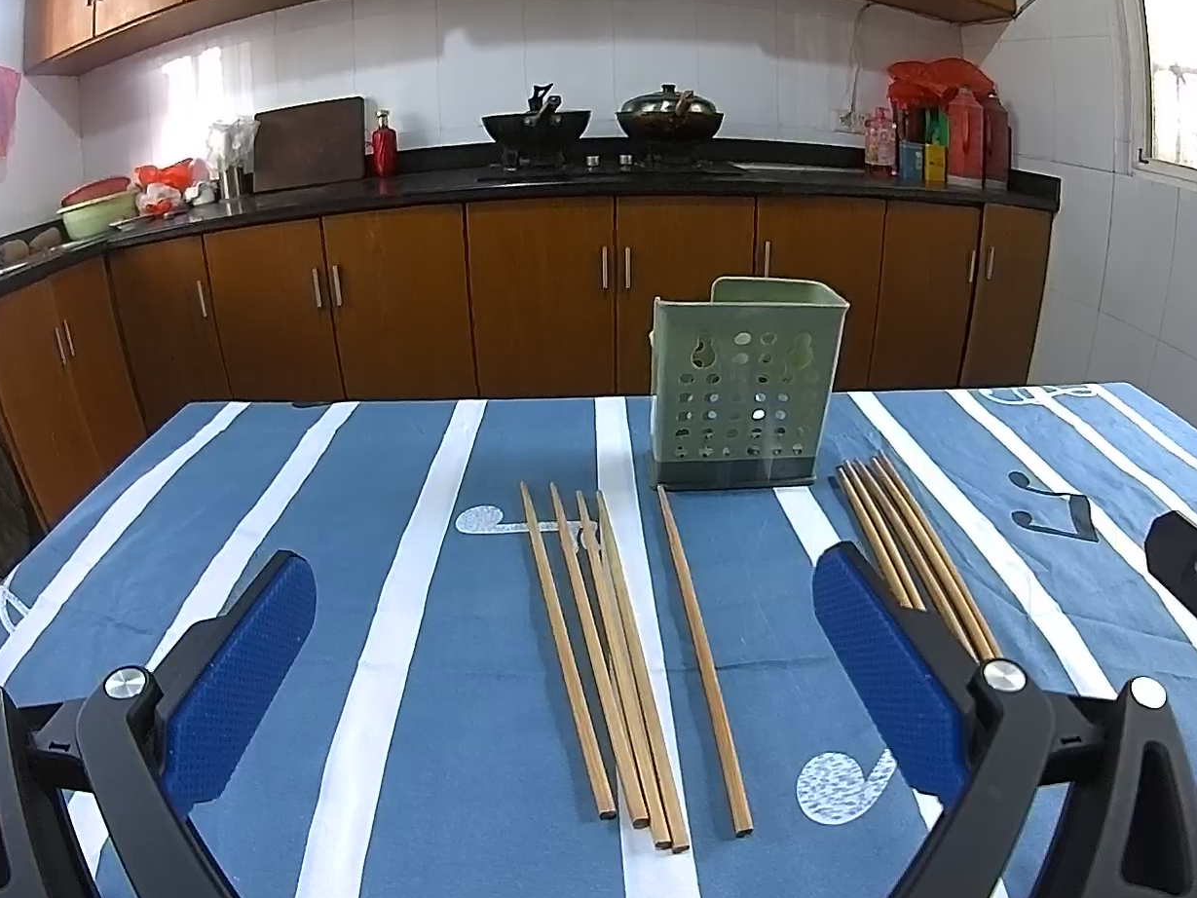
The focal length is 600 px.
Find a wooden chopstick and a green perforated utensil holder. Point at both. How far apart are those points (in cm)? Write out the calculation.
Wooden chopstick: pixel (542, 562), depth: about 35.5 cm
Green perforated utensil holder: pixel (748, 359), depth: about 38.5 cm
Difference in the image plane: about 18.3 cm
Depth difference = 38.5 - 35.5 = 3.0 cm
Straight-line distance = sqrt(difference in the image plane^2 + depth difference^2) = sqrt(18.3^2 + 3.0^2) = 18.5 cm
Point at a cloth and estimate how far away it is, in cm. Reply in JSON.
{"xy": [407, 826], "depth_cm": 19.1}
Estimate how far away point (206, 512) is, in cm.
39.4
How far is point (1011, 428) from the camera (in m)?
0.48
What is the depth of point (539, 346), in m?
1.58
